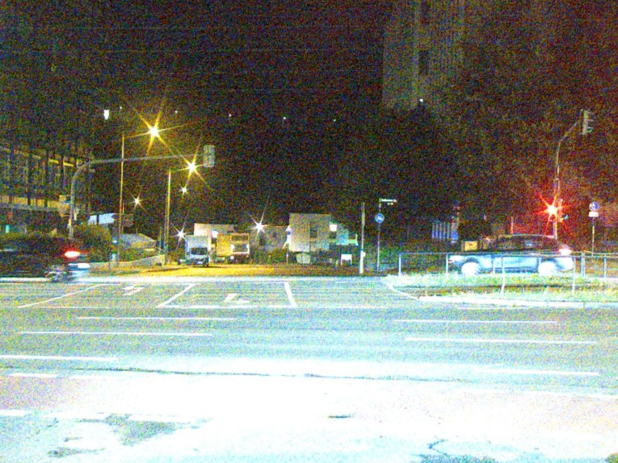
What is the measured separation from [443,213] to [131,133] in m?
20.9

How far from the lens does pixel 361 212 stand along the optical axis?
6072cm

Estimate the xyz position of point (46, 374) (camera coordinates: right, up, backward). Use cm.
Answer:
(-292, -151, -1218)

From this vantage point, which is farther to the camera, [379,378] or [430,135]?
[430,135]

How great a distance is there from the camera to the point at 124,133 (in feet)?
224

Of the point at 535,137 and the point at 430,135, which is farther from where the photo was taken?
the point at 430,135

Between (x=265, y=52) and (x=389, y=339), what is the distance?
53.2 feet

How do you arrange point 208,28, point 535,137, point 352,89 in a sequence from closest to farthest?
point 208,28 → point 352,89 → point 535,137

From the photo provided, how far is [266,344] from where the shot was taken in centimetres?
1574

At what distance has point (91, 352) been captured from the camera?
14.5m

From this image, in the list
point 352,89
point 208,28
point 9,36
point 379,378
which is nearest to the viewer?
point 379,378

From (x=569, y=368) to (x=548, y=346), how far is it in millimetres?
2364

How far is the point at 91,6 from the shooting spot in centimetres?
7951

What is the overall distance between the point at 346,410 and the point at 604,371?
4643 mm

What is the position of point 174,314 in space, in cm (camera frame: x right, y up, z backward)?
(-268, -158, -2175)

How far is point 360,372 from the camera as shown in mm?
12847

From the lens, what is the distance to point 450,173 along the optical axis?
5903cm

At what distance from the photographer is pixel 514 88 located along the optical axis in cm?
5307

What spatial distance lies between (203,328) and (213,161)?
3496cm

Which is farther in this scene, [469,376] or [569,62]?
[569,62]

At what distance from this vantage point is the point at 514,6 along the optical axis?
5244 centimetres

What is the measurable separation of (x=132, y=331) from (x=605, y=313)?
9527 mm

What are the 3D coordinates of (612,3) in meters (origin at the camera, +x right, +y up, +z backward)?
(15.15, 10.89, -53.65)
